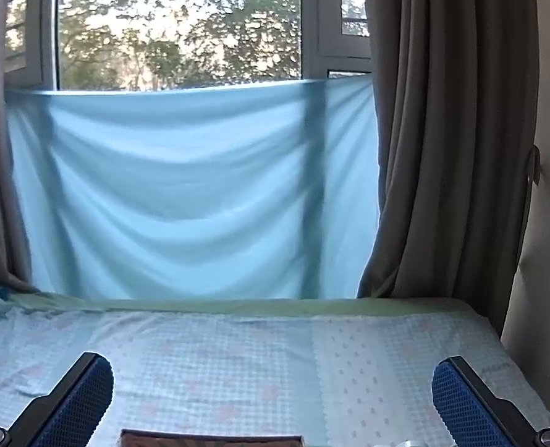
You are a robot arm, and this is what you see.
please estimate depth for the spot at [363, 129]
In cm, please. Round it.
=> 115 centimeters
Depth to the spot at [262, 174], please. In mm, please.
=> 1209 millimeters
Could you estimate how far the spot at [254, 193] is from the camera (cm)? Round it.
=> 123 centimeters
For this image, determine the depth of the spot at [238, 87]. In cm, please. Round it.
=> 112 centimeters
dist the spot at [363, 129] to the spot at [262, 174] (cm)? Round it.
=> 35 centimeters
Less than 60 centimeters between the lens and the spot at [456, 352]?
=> no
